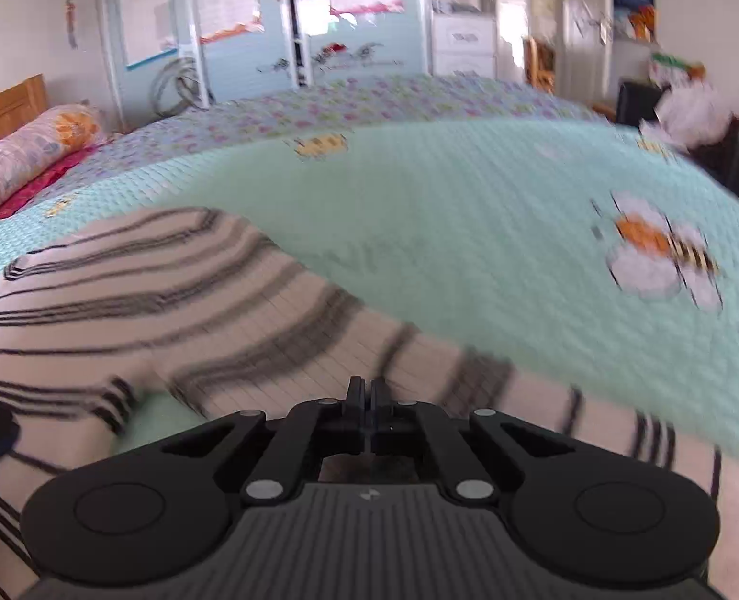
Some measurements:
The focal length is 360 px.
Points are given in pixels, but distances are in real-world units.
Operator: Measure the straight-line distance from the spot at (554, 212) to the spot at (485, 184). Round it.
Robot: roughly 8 cm
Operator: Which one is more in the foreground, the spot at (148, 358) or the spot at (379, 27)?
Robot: the spot at (148, 358)
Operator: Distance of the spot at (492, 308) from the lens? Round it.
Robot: roughly 20 cm
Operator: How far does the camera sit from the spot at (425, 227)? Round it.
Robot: roughly 27 cm
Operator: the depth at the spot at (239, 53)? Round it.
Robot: roughly 166 cm
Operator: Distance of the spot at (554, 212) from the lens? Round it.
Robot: roughly 28 cm
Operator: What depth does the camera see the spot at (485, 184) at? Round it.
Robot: roughly 33 cm
